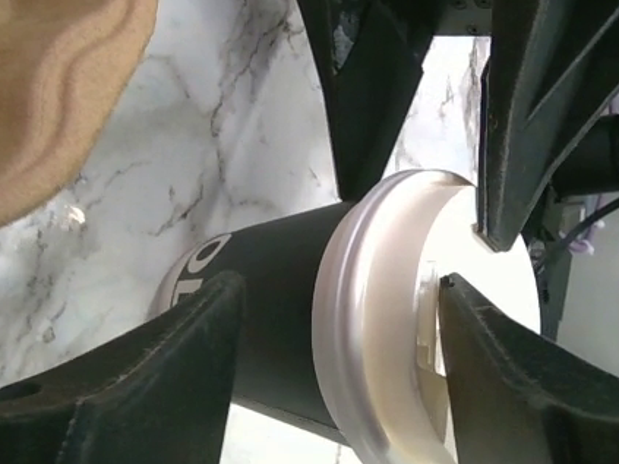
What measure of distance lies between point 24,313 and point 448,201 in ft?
0.45

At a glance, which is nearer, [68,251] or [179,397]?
[179,397]

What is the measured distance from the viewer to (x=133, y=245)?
21.5cm

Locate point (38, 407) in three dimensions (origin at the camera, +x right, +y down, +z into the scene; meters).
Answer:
(-0.030, 0.019, 0.066)

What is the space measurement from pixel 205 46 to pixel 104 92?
0.12m

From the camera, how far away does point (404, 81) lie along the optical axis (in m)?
0.21

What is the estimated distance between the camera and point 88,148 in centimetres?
13.0

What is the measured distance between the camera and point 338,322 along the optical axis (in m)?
0.14

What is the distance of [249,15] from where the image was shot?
25.9 centimetres

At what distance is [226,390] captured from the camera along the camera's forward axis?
132 mm

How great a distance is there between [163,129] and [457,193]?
123 millimetres

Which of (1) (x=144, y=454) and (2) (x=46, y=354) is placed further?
(2) (x=46, y=354)

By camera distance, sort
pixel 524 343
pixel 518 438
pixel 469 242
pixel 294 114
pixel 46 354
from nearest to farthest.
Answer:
pixel 518 438
pixel 524 343
pixel 469 242
pixel 46 354
pixel 294 114

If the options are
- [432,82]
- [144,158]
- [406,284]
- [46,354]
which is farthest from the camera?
[432,82]

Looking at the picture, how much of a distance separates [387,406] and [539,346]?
0.168ft

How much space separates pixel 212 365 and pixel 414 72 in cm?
13.7

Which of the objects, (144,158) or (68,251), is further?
(144,158)

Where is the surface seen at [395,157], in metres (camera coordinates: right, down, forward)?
(0.050, -0.043, 0.329)

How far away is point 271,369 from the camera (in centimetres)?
16.8

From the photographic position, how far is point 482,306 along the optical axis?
0.377 feet

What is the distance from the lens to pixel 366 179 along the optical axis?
20.0cm

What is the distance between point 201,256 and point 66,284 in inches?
1.81

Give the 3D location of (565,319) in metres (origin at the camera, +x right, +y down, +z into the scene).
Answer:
(0.223, 0.077, 0.481)
